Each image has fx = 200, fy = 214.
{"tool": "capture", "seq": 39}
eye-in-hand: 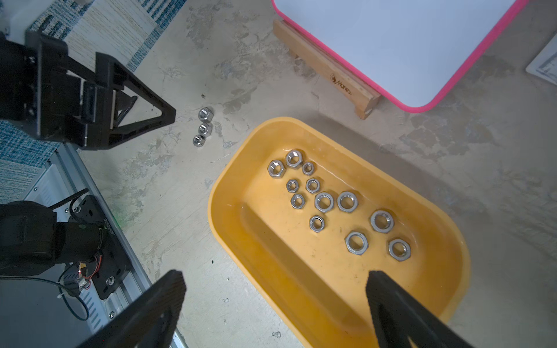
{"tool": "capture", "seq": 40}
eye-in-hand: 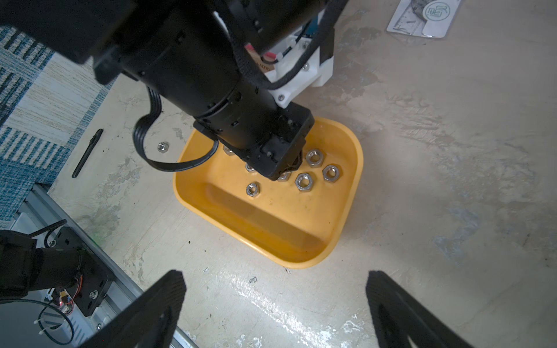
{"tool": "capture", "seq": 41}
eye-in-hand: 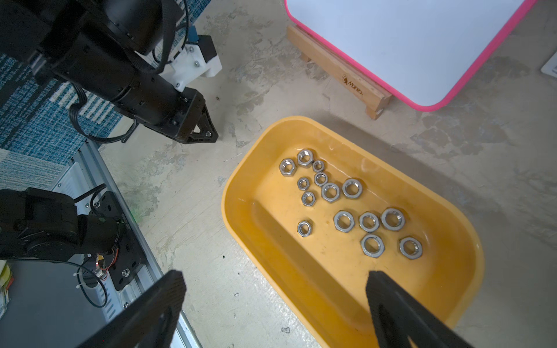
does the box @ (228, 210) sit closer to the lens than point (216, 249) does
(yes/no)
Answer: yes
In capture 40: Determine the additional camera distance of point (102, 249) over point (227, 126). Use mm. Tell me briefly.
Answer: 242 millimeters.
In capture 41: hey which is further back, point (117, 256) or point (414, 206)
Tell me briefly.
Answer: Point (117, 256) is further.
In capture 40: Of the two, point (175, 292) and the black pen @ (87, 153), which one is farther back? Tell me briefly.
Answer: The more distant is the black pen @ (87, 153).
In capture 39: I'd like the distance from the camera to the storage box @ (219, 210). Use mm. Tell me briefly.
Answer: Somewhere near 257 millimeters.
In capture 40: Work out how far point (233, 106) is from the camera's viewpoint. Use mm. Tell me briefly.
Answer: I'd say 134 millimeters.
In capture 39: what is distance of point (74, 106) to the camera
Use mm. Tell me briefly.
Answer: Roughly 148 millimeters.
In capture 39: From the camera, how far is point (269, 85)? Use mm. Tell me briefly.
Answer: 350 millimeters from the camera.
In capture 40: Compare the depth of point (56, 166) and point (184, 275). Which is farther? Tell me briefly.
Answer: Point (56, 166) is the farther one.
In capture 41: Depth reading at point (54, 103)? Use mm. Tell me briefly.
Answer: Maybe 475 millimeters.
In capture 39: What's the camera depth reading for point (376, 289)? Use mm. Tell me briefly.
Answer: Close to 91 millimeters.
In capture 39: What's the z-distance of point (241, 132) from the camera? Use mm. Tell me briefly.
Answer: Depth: 344 millimeters.
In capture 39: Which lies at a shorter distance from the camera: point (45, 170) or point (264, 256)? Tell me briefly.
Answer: Point (264, 256) is closer to the camera.
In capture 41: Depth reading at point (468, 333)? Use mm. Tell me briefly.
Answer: Maybe 192 millimeters.
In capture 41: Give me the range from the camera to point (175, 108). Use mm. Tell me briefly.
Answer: Estimated at 246 millimeters.
